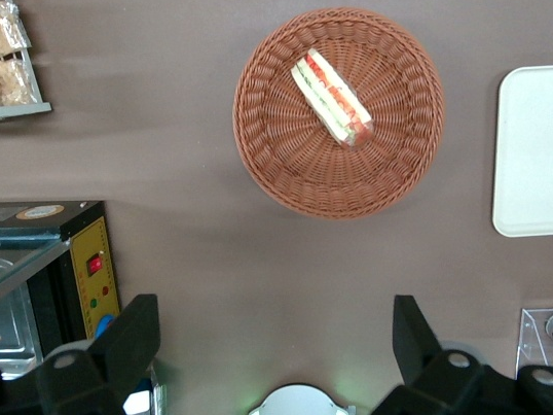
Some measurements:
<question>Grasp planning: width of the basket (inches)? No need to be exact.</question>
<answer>11 inches</answer>
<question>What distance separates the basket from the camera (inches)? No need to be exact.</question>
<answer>24 inches</answer>
